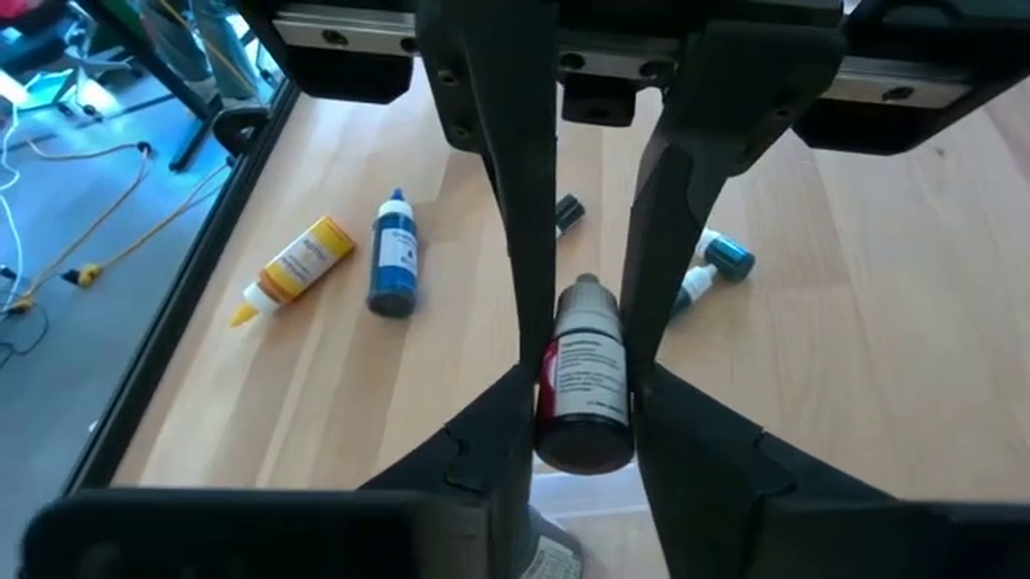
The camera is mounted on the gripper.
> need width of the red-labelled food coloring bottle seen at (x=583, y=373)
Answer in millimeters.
17 millimeters
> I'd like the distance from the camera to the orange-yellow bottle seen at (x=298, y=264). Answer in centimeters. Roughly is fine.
43 centimeters
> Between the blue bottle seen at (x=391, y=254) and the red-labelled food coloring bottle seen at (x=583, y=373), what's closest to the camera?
the red-labelled food coloring bottle
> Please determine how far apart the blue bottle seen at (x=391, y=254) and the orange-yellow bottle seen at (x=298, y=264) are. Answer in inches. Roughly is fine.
4 inches
